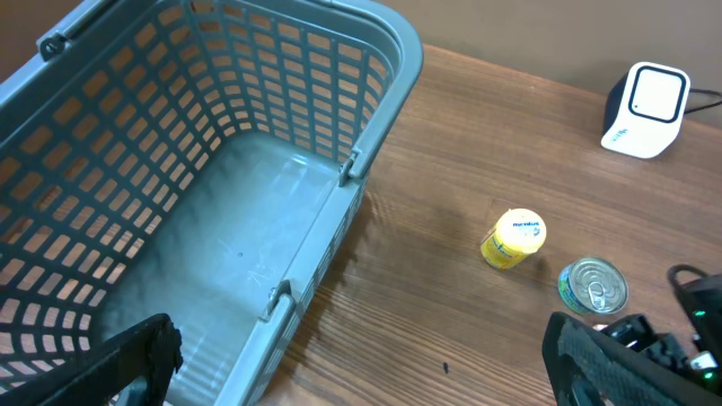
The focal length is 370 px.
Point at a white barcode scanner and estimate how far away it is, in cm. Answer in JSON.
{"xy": [648, 96], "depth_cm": 55.7}
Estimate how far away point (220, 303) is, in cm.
45.8
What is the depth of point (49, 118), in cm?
31.8
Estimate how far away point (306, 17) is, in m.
0.355
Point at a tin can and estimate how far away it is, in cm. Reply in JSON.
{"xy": [592, 283], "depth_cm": 47.1}
